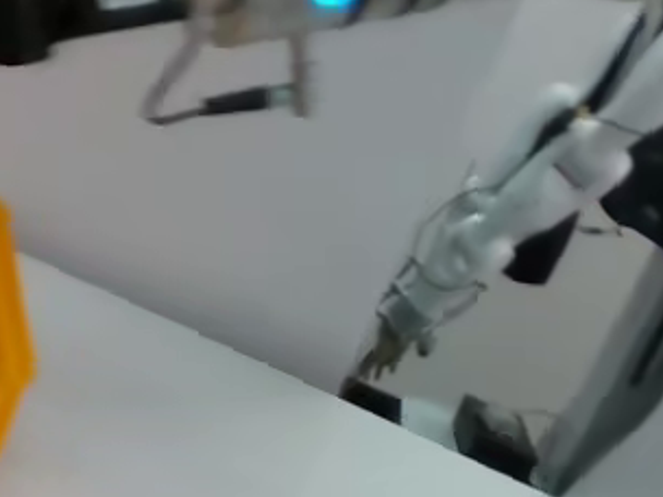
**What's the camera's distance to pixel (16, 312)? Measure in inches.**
20.1 in, roughly.

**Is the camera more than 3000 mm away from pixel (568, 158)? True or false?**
False

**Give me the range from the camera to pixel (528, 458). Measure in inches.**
Roughly 87.6 in.

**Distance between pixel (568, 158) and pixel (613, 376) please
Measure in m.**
It comes to 0.430 m.

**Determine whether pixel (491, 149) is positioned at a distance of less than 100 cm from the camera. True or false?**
False

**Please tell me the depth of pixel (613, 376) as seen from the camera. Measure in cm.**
Roughly 221.3 cm.

